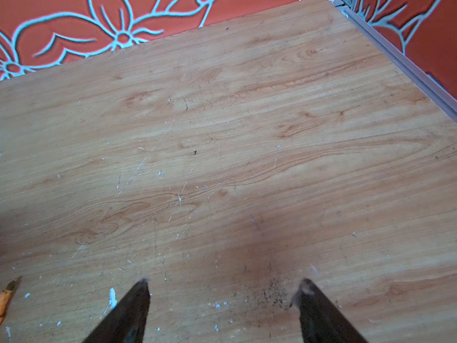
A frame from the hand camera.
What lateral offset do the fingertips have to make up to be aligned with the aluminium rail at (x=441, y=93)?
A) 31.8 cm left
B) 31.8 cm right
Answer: B) 31.8 cm right
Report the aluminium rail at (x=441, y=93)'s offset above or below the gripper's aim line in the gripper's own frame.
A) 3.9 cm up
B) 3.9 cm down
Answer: A) 3.9 cm up
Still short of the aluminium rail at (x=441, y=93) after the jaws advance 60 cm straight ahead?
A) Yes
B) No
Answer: B) No
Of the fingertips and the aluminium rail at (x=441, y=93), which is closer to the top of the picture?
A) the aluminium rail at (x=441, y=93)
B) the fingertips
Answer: A) the aluminium rail at (x=441, y=93)
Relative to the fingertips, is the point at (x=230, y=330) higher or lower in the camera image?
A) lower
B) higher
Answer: A) lower
